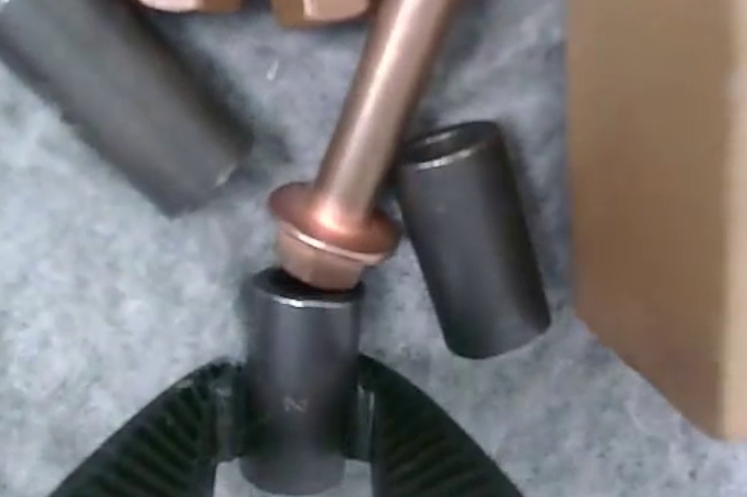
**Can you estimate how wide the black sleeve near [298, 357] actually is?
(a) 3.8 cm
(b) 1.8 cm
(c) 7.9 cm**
b

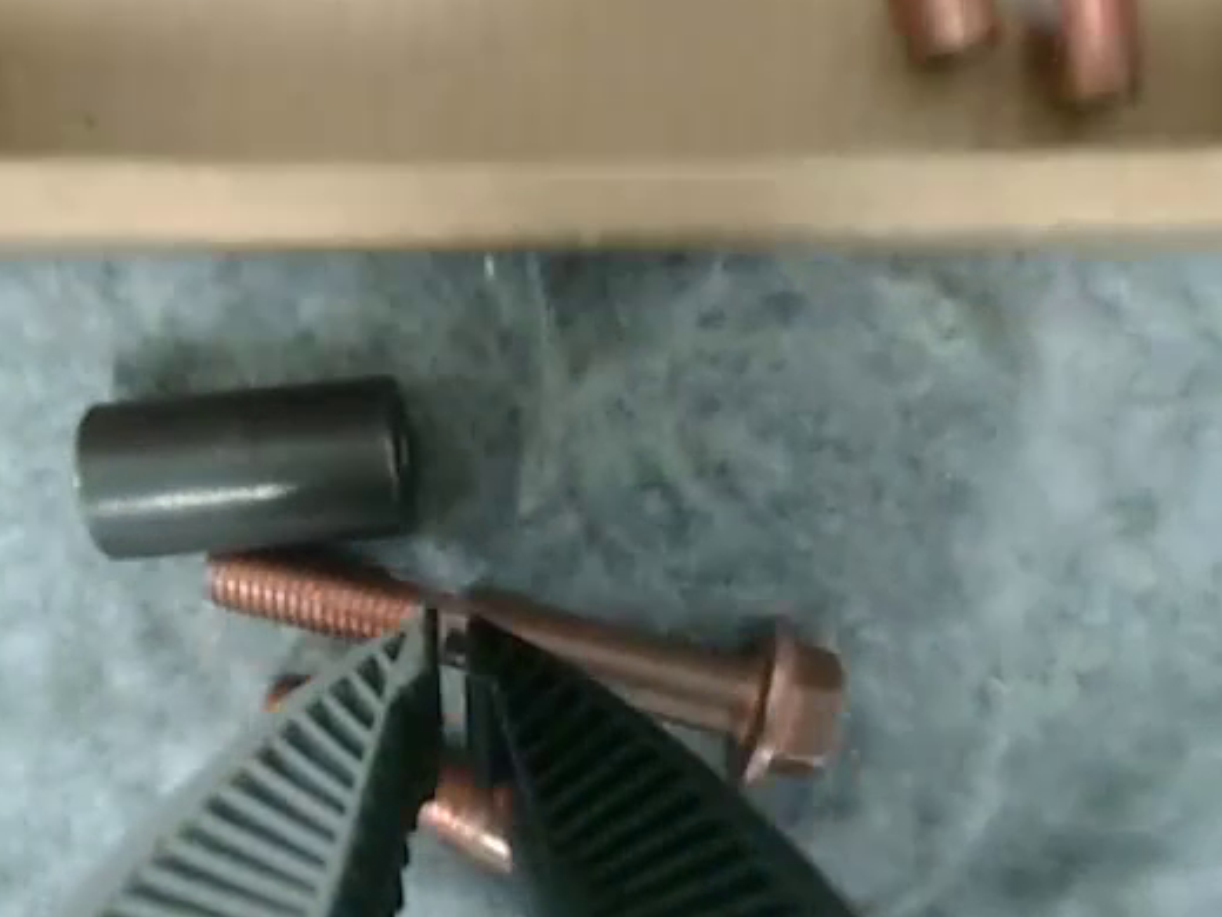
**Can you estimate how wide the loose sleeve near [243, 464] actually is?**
1.9 cm

